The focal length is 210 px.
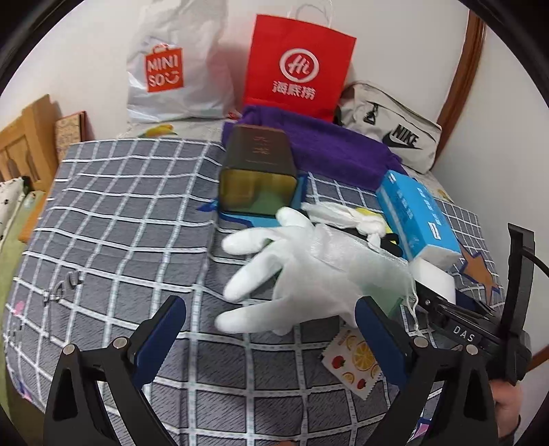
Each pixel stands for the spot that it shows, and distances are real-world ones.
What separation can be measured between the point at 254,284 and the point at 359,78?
25.94 inches

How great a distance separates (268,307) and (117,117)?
0.739 m

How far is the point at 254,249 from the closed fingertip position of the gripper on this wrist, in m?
0.052

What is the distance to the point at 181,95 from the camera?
0.322 meters

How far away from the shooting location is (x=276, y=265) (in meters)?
0.148

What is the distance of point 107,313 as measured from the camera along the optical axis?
5.21 inches

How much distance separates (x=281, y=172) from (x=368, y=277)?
12.6 centimetres

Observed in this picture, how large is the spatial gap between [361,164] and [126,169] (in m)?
0.428

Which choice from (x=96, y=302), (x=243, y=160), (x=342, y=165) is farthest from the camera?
(x=342, y=165)

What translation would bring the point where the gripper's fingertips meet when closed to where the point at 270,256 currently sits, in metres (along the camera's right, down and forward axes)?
(0.000, -0.022, 0.019)

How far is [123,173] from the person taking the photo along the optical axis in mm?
244

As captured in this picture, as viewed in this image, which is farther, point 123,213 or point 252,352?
point 123,213

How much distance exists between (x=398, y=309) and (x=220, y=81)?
0.500 meters

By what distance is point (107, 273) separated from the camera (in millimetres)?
151

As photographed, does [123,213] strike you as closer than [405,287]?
No

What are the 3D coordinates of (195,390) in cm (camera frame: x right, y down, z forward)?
(-5.4, 10.9, 11.5)

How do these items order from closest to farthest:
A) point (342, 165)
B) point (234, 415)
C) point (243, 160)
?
1. point (234, 415)
2. point (243, 160)
3. point (342, 165)

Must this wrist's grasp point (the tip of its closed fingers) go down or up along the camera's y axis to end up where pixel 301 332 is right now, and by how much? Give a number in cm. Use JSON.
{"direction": "down", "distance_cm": 4.3}

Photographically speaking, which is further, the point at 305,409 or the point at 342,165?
the point at 342,165

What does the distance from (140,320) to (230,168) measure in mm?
160

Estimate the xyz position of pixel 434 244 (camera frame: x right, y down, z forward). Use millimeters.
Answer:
(192, 7, 192)

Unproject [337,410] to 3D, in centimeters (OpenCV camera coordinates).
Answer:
(5.2, 13.5, 11.9)

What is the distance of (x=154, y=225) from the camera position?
0.666 ft

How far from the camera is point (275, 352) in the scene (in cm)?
14.9

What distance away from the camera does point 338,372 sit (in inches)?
5.64

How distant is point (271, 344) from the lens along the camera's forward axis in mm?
152

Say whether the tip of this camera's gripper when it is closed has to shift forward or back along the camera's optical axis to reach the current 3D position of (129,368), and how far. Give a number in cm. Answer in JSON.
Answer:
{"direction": "back", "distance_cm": 7.7}
